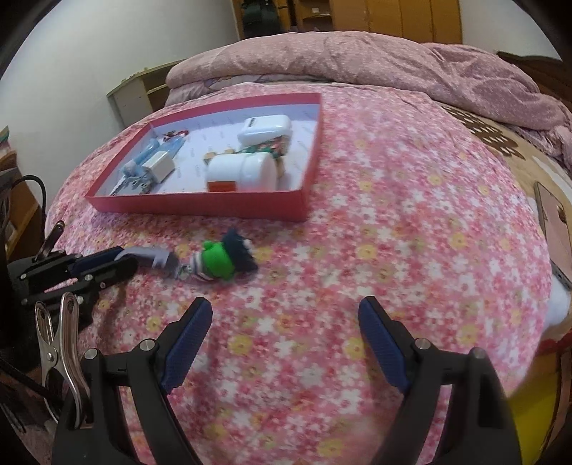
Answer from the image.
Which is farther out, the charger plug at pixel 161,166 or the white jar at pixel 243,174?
The charger plug
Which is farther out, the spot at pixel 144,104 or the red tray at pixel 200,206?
The spot at pixel 144,104
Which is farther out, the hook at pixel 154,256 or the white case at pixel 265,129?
The white case
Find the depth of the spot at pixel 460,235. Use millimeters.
About 117 millimeters
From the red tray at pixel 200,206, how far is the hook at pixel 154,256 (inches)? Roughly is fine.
About 2 inches
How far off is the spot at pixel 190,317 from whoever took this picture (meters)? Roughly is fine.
About 0.09 meters
